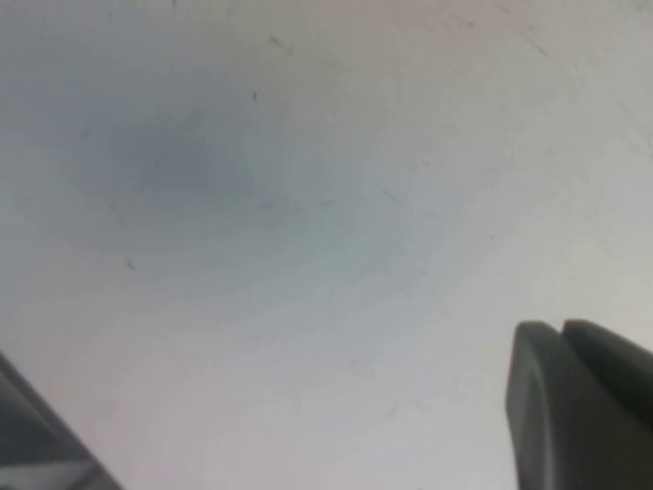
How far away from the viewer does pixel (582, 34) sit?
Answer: 24.4 centimetres
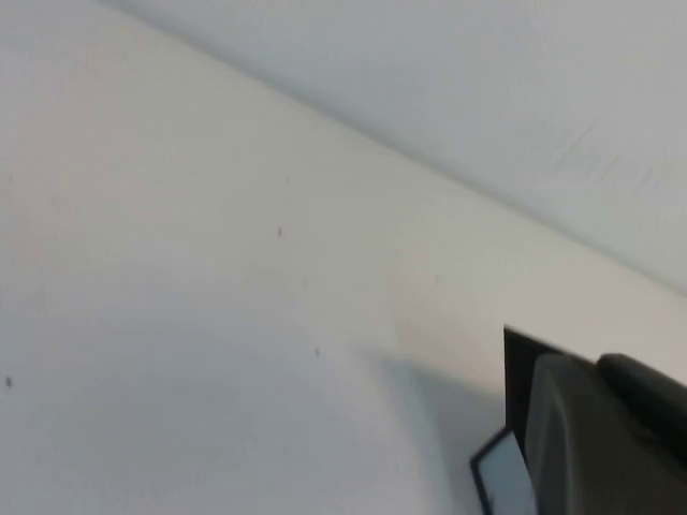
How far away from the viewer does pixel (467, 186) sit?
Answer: 73.1 centimetres
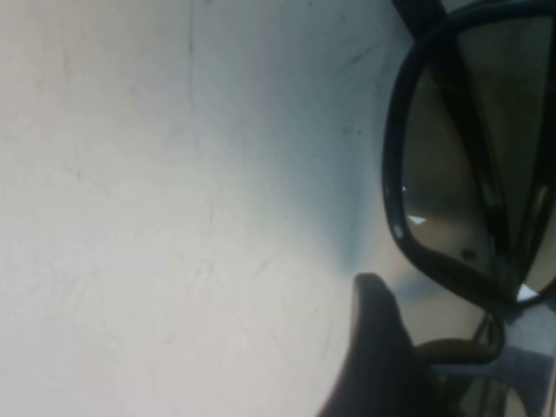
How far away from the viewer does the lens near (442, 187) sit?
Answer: 12.9 centimetres
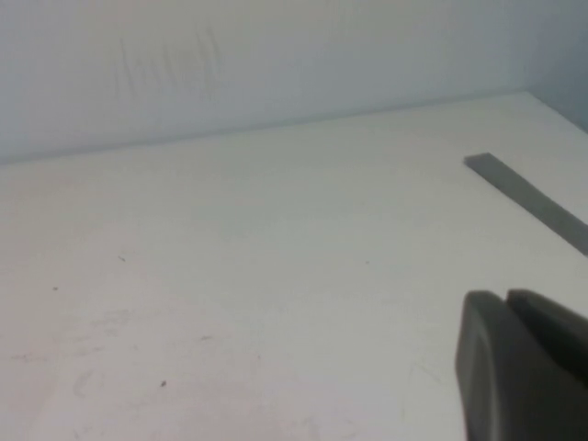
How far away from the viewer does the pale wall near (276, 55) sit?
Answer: 62.0 centimetres
